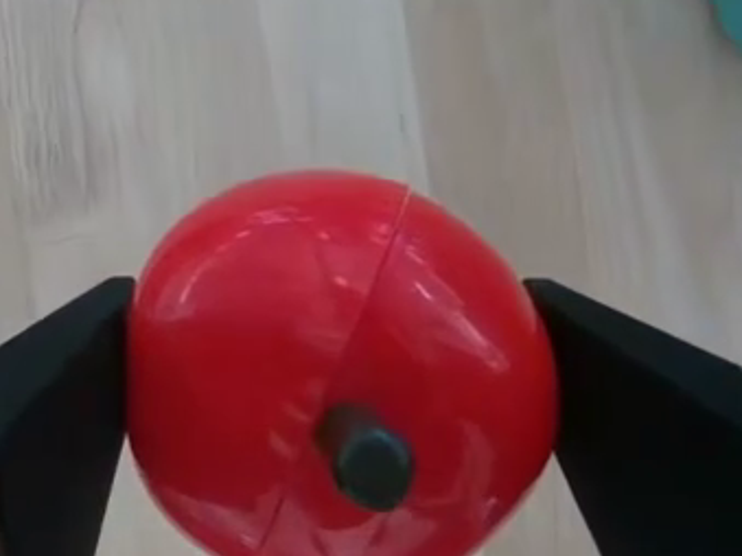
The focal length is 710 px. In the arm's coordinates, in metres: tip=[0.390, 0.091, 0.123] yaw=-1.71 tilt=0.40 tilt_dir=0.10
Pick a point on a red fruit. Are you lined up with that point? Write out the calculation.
Red fruit: pixel (335, 368)
Spot straight below the gripper: (342, 319)
Error right in the picture ≈ -0.001 m
Error up in the picture ≈ -0.001 m
Picture right, in the arm's axes = (cos(yaw), sin(yaw)) = (cos(-1.71), sin(-1.71)) = (-0.139, -0.990)
Picture up, in the arm's axes = (-sin(yaw), cos(yaw)) = (0.990, -0.139)
Move = error right × picture right + error up × picture up = -0.001 × (-0.139, -0.990) + (-0.001) × (0.990, -0.139) = (-0.001, 0.001) m
New position = tip + move = (0.390, 0.091) + (-0.001, 0.001) = (0.389, 0.092) m
Distance to move = √((-0.001)² + 0.001²) = 0.001 m
Lined up (within 0.02 m)? 0.001 < 0.02, so yes
